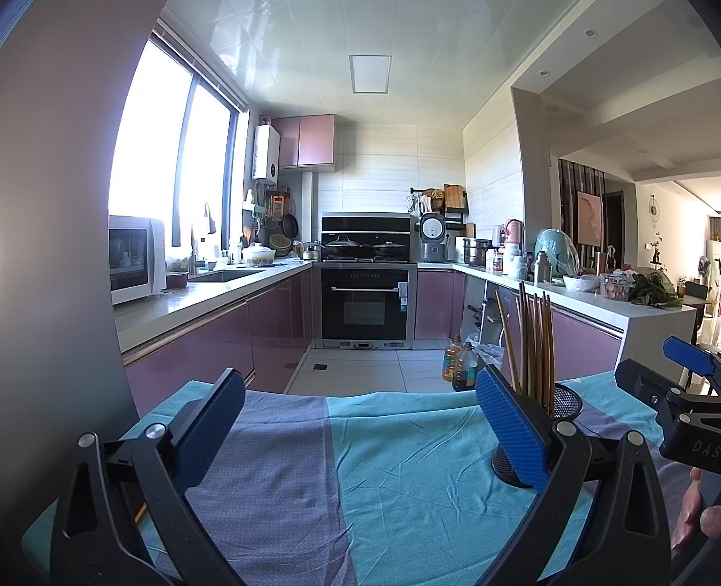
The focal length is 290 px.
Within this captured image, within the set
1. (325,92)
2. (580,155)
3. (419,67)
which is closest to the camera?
(419,67)

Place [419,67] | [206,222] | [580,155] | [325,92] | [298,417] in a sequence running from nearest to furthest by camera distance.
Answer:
[298,417] → [206,222] → [419,67] → [325,92] → [580,155]

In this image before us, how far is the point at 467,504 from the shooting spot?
209 mm

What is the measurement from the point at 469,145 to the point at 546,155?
107.8 cm

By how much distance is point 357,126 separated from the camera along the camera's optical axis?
104.87 inches

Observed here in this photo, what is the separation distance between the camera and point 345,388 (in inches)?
72.28

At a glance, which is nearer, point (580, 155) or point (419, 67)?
point (419, 67)

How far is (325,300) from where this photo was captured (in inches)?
97.54

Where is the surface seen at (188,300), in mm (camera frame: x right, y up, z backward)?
(-527, -27, -770)

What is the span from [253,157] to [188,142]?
0.794 m

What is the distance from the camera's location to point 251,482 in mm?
236

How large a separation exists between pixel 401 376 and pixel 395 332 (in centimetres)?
56.5

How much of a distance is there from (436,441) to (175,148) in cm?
189.7

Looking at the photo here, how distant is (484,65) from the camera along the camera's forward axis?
1.386 meters

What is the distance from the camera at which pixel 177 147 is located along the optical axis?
1.340m

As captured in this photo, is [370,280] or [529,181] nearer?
[529,181]

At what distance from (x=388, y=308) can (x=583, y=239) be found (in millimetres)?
2582

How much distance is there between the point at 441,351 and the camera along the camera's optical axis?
2.483 m

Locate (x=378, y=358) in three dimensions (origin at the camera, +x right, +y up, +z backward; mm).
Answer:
(153, -546, -2346)

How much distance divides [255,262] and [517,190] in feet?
6.339

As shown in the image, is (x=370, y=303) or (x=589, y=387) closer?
(x=589, y=387)

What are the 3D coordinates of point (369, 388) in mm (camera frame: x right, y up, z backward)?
(59, -638, -1858)

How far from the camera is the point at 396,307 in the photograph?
2488mm
